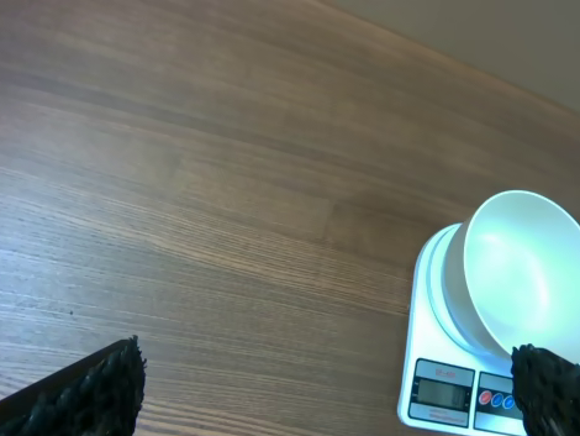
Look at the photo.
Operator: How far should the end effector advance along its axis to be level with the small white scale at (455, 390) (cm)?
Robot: 20.8cm
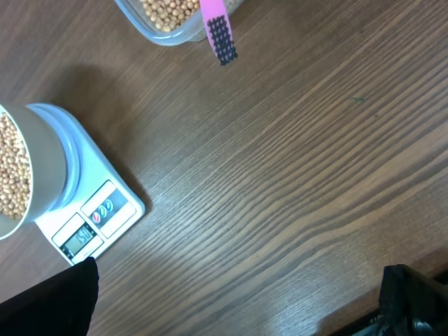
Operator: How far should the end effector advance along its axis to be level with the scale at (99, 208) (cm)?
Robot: 26.0cm
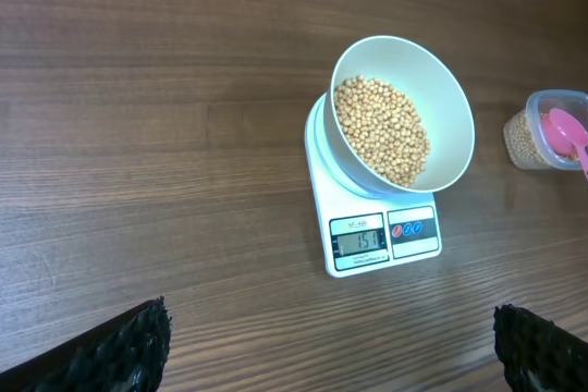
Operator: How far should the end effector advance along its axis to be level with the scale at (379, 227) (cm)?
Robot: 27.2cm
